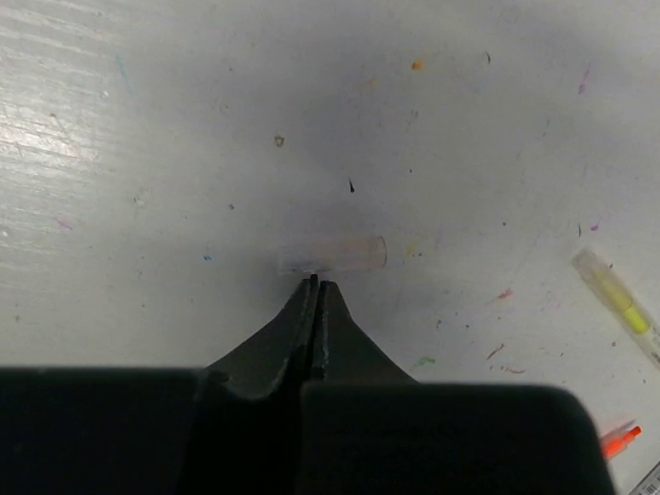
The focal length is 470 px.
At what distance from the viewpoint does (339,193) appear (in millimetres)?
141

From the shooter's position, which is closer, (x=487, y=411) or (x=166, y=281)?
(x=487, y=411)

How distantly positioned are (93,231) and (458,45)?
112 millimetres

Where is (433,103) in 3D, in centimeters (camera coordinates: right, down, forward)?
(3.0, -4.2, 13.5)

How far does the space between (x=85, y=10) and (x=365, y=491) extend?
0.116m

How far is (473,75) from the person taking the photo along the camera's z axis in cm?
13.5

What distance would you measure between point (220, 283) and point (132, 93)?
0.059 metres

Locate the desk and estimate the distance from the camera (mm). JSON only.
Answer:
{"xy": [135, 85], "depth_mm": 114}

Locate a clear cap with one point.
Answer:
(330,256)

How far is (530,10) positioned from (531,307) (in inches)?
4.24

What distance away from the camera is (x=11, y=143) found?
0.113m

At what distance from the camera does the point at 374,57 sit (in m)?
0.125

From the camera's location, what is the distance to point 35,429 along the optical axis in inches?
1.31

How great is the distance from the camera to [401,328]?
17.1 cm

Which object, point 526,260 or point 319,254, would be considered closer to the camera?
point 319,254

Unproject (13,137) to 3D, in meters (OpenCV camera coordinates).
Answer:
(-0.075, -0.026, 0.112)

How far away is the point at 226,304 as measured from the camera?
0.148m

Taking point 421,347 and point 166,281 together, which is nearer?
point 166,281

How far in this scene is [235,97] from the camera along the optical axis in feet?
0.397
